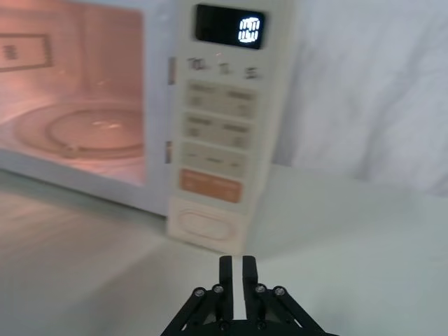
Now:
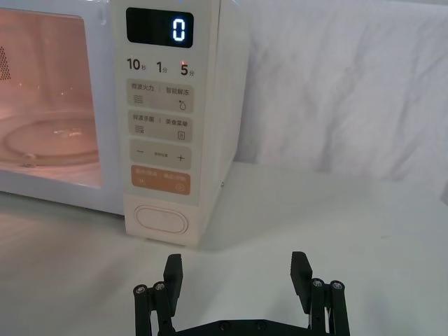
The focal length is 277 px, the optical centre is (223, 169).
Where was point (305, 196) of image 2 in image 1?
[346, 206]
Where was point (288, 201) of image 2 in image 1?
[328, 211]
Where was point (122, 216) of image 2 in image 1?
[163, 217]
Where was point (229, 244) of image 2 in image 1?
[271, 254]
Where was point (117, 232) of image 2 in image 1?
[154, 231]
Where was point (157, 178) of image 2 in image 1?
[207, 184]
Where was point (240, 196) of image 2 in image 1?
[278, 201]
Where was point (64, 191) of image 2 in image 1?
[105, 186]
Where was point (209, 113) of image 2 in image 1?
[271, 121]
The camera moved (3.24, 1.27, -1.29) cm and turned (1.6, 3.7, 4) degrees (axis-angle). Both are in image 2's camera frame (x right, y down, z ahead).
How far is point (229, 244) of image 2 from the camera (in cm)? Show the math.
Same point in image 1: (271, 254)
Lens distortion: small
Corrected for the turn = (271, 254) rotated by (-1.6, -3.7, -4) degrees = (259, 259)
Parallax in x = 259 − 229 = 30 px
Pixels from centre = 259 − 223 = 36 px
Depth = (focal length × move right − pixels from centre × move ahead) ÷ parallax = (277 × 3.24 − 36 × (-1.29)) ÷ 30 = (897.48 − (-46.44)) ÷ 30 = 943.92 ÷ 30 = 31.5 cm
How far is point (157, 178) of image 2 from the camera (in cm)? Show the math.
Same point in image 1: (207, 184)
Lens distortion: small
Corrected for the turn = (207, 184) rotated by (-1.6, -3.7, -4) degrees = (190, 194)
Parallax in x = 190 − 157 = 33 px
Pixels from centre = 190 − 223 = -33 px
Depth = (focal length × move right − pixels from centre × move ahead) ÷ parallax = (277 × 3.24 − (-33) × (-1.29)) ÷ 33 = (897.48 − 42.57) ÷ 33 = 854.91 ÷ 33 = 25.9 cm
